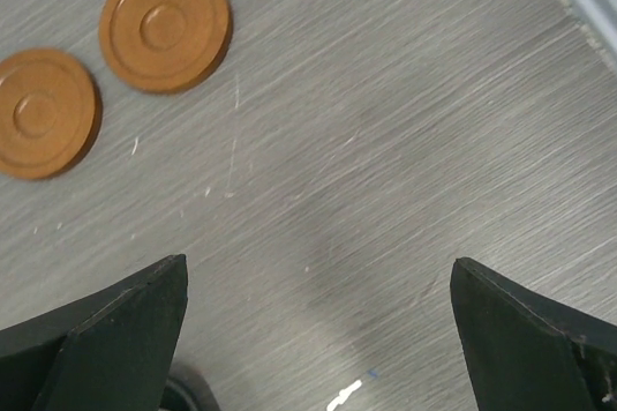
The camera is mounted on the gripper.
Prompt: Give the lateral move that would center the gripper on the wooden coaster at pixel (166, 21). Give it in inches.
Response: left: 4.8

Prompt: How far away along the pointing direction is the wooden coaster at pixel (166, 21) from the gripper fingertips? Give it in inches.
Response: 10.3

